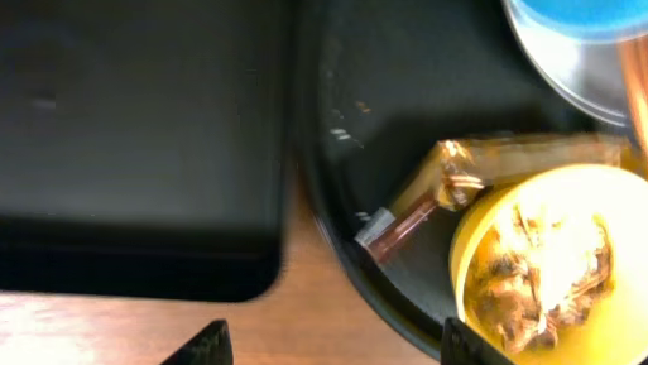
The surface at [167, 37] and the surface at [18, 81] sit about 79 millimetres from each other.
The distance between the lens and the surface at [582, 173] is 195 millimetres.
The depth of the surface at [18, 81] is 214 millimetres.
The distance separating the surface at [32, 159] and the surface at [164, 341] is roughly 124 millimetres.
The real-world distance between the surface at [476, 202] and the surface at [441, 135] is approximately 42 millimetres.
